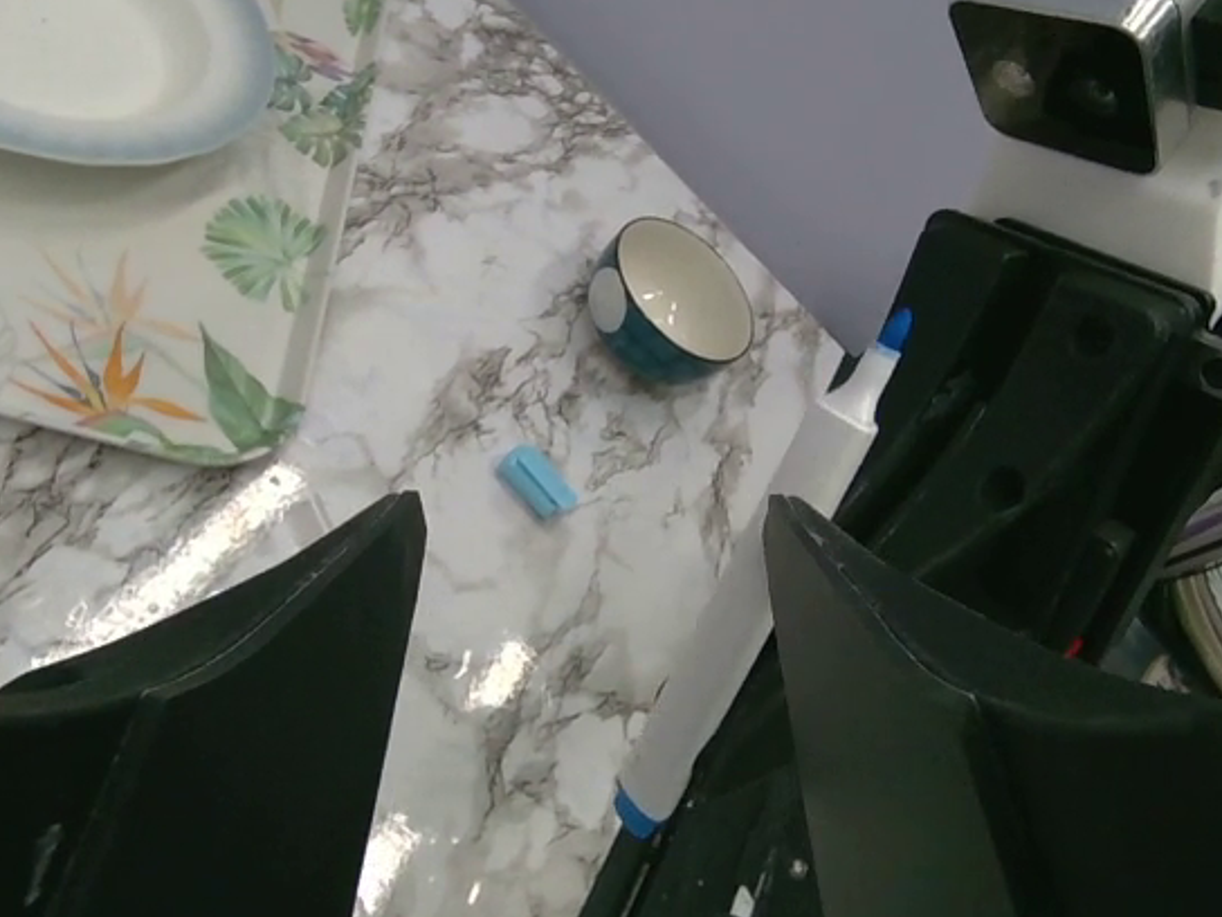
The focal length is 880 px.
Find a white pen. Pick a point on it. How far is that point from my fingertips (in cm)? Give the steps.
Where the fingertips would meet: at (592, 515), depth ≈ 14.9 cm
White pen: at (836, 432), depth ≈ 15.3 cm
Ahead = object depth - fingertip depth = 15.3 - 14.9 = 0.4 cm
Right of the fingertips ≈ 4.2 cm
Down from the fingertips ≈ -1.4 cm
Total distance = sqrt(ahead^2 + right^2 + down^2) = sqrt(0.4^2 + 4.2^2 + (-1.4)^2) = 4.4 cm
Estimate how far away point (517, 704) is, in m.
0.43
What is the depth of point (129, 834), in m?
0.06
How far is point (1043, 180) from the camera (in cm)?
18.7
